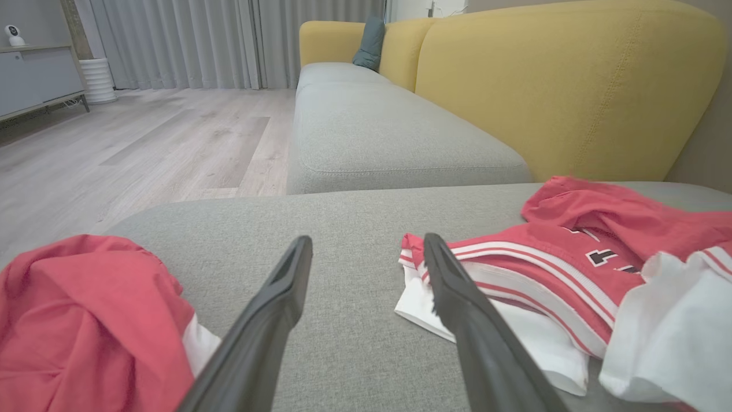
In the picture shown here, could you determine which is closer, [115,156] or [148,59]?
[115,156]

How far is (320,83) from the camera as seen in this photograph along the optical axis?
1.433m

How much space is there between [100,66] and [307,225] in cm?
331.1

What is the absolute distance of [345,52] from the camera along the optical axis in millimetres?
2513

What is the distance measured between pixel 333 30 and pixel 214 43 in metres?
1.550

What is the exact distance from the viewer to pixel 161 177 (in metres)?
1.249

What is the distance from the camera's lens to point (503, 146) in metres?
0.722

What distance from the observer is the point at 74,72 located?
2108 mm

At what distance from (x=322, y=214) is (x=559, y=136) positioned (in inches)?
23.42

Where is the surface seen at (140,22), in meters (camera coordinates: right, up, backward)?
(-2.359, 1.925, -2.900)

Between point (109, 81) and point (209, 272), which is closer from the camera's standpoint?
point (209, 272)

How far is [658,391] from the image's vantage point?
134 mm

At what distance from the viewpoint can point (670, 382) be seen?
13.2 centimetres

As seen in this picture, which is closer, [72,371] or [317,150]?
[72,371]

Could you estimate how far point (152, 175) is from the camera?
50.27 inches

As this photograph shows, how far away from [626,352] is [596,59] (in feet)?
2.057

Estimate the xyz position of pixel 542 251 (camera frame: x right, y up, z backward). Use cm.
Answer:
(13.3, -3.4, -20.9)

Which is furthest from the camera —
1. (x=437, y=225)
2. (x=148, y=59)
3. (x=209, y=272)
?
(x=148, y=59)

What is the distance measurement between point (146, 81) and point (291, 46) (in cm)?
168.0

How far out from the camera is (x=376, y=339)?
19.8 cm

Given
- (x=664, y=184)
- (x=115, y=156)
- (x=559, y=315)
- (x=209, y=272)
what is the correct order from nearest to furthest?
1. (x=559, y=315)
2. (x=209, y=272)
3. (x=664, y=184)
4. (x=115, y=156)

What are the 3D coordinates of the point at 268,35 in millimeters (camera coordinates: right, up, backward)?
(-1083, 1896, -3180)

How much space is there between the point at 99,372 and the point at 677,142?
0.988 meters
